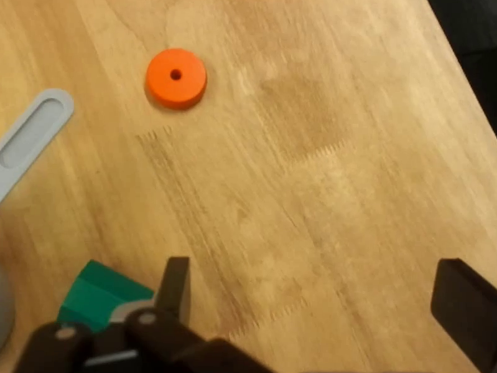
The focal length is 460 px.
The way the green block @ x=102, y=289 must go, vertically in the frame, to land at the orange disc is up.
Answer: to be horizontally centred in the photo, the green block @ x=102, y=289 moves right.
